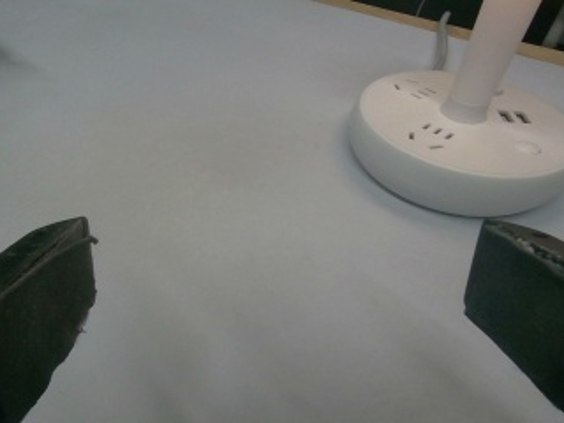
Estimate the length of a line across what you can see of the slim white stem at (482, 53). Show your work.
Physical size ≈ 2.2 cm
Edge pixels: (467, 46), (508, 66)
Size in the image = sqrt((508 - 467)^2 + (66 - 46)^2) = 46 px
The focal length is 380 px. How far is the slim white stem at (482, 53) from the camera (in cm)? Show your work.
Distance = focal length * physical size / size in the image = 380 * 2.2 / 46 = 18.2 cm
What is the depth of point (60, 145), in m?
0.25
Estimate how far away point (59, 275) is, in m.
0.07
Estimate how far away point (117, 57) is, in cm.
34.4
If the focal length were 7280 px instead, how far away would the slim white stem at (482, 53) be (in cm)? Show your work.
Distance = focal length * physical size / size in the image = 7280 * 2.2 / 46 = 348.2 cm
